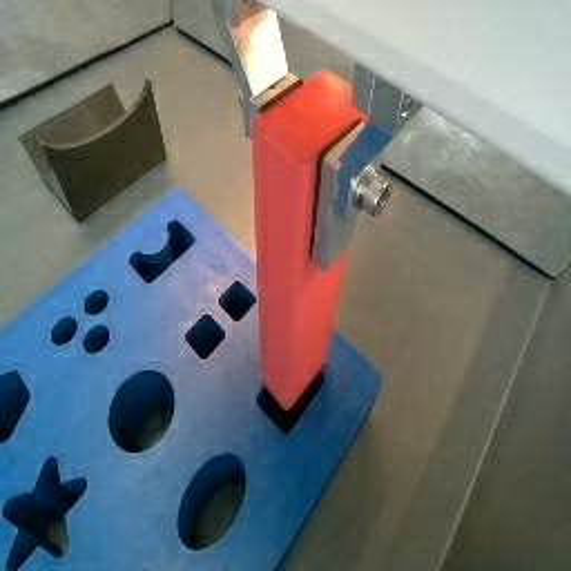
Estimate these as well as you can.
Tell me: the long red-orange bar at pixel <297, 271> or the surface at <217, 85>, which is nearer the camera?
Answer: the long red-orange bar at pixel <297, 271>
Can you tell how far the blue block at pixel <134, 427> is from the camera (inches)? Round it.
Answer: about 10in
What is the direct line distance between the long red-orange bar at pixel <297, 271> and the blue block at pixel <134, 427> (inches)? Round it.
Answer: about 7in
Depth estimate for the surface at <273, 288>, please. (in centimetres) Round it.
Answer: about 16cm
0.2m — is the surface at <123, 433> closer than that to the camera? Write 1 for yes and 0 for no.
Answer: 0
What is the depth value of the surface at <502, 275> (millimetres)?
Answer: about 350mm
